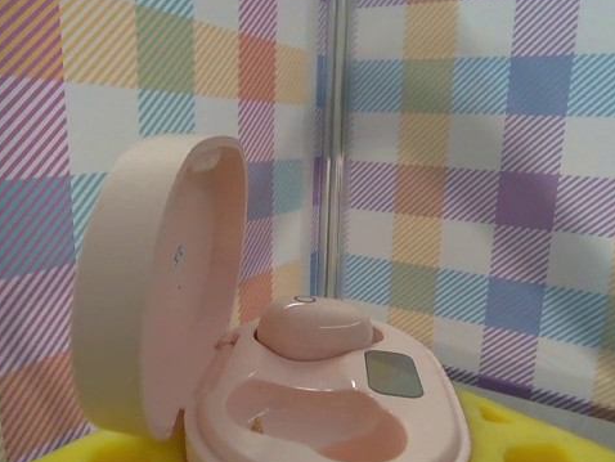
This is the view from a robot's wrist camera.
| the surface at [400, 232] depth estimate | 90.6 centimetres |
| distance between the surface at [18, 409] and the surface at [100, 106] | 30.4 centimetres |
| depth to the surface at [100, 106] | 51.9 centimetres |
